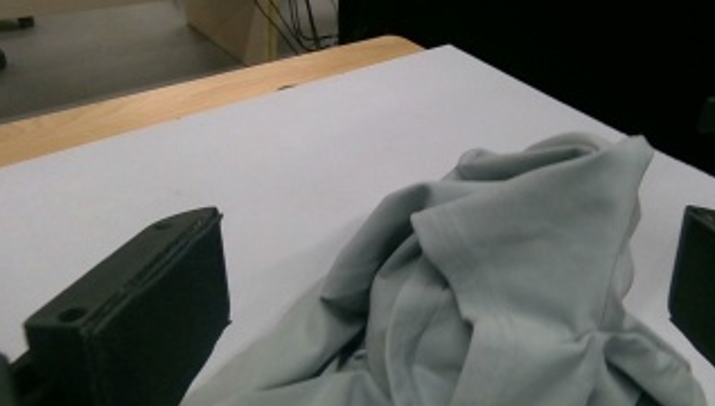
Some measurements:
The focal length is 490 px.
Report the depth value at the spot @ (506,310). 201 mm.
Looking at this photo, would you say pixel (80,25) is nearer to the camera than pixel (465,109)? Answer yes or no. No.
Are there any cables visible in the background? Yes, some dark cables are visible in the background.
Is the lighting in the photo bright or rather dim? Rather dim
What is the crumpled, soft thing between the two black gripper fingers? It is a piece of grey fabric, possibly a garment.
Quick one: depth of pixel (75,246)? 335 mm.
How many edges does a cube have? Twelve edges
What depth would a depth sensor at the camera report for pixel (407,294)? 222 mm.
